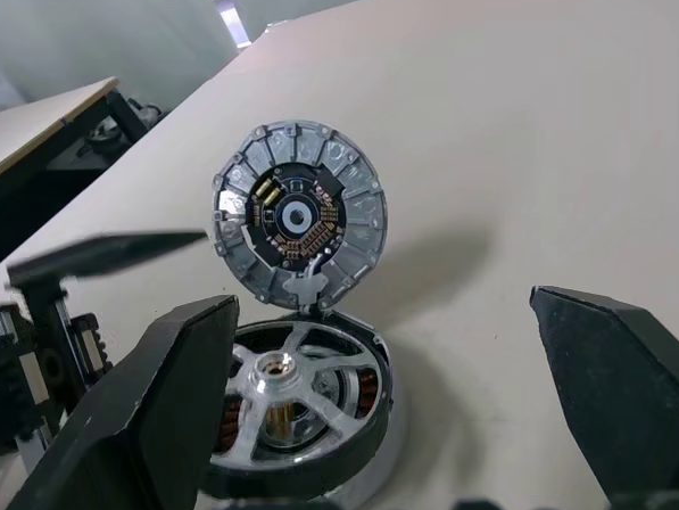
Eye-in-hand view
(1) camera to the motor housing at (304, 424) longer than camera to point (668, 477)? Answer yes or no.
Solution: yes
